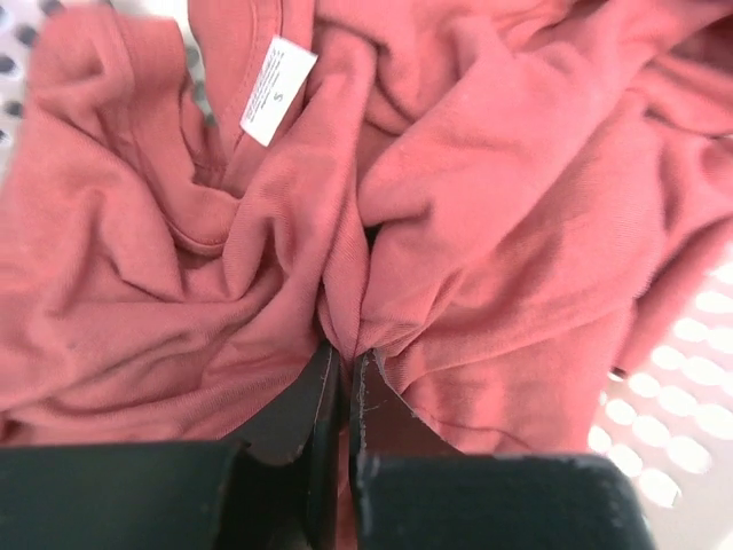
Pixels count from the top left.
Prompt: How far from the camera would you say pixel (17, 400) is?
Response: About 124mm.

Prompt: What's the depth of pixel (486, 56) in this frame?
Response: 123mm or so.

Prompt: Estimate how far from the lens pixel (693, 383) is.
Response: The camera is 129mm from pixel (693, 383).

